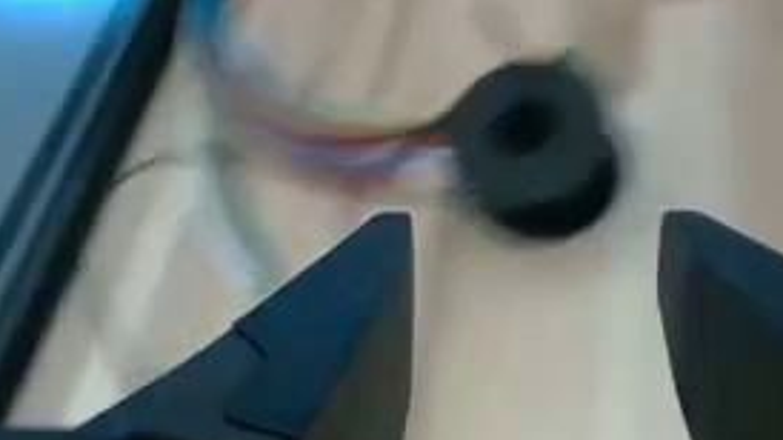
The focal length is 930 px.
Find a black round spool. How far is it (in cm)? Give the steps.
Location: (527, 124)
Edges: (513, 62), (554, 235)
Span in pixels = sqrt((554 - 513)**2 + (235 - 62)**2) = 178 px
True span ~ 7.1 cm
Distance = focal length * true span / span in pixels = 930 * 7.1 / 178 = 37.1 cm
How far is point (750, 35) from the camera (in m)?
0.392
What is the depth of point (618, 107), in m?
0.393
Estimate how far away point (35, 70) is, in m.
2.128
